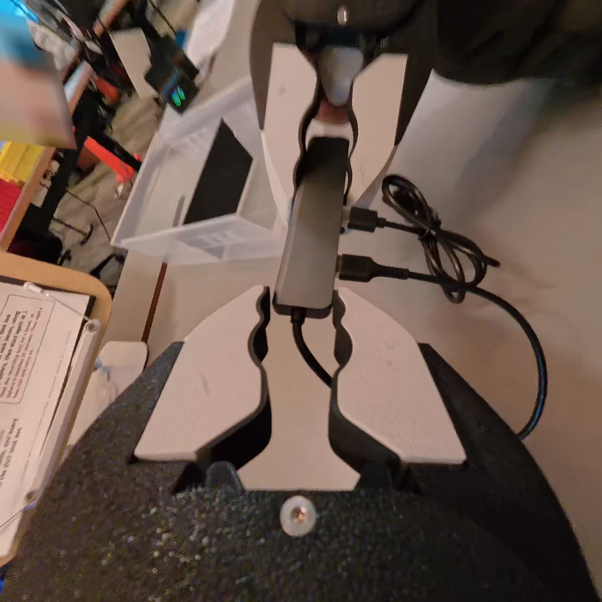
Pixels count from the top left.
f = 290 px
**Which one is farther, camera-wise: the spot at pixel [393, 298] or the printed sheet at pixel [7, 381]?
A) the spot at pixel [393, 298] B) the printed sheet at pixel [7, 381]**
B

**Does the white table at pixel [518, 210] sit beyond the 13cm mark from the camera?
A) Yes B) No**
A

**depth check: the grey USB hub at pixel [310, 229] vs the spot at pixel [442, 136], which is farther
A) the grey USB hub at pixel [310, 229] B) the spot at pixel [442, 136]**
B

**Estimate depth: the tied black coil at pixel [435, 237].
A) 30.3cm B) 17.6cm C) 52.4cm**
B

